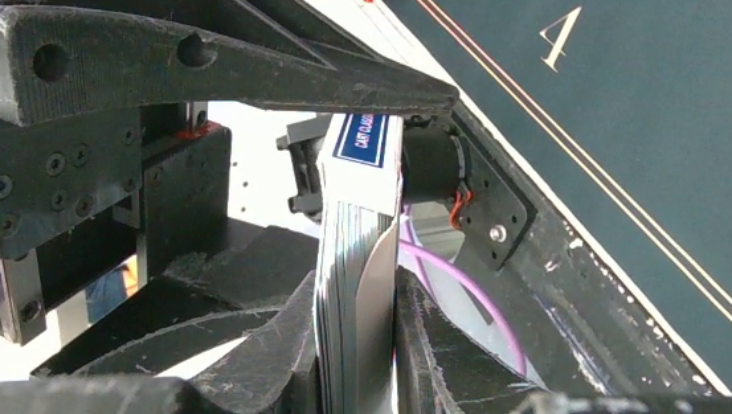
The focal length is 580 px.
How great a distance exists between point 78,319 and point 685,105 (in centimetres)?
30.6

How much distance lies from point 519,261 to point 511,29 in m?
0.174

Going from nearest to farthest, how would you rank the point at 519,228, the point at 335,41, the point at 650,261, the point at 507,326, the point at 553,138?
the point at 335,41
the point at 650,261
the point at 553,138
the point at 519,228
the point at 507,326

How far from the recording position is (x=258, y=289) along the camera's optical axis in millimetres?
183

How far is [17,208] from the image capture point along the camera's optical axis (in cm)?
13.2

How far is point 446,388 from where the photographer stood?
0.075m

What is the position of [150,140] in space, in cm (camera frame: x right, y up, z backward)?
(-6.6, 2.0, -17.7)

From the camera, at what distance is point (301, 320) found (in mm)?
105

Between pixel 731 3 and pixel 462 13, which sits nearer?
pixel 731 3

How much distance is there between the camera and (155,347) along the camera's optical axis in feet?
0.556

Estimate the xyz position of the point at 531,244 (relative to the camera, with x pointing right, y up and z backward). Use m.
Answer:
(0.124, -0.028, -0.430)

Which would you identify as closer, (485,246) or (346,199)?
(346,199)

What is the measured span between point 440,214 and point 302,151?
0.162 metres

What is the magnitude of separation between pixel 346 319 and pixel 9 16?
0.269ft

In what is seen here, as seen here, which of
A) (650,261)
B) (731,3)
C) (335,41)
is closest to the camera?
(335,41)

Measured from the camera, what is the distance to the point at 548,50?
0.392 metres

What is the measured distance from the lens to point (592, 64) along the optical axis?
1.185ft

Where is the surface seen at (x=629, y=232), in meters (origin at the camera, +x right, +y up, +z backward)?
(0.162, -0.016, -0.351)

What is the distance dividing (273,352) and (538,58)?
362mm

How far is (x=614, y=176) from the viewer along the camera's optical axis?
0.356 m

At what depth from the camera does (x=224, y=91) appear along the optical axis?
13.8 centimetres

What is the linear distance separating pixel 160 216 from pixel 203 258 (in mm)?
22

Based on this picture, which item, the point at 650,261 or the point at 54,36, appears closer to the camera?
the point at 54,36
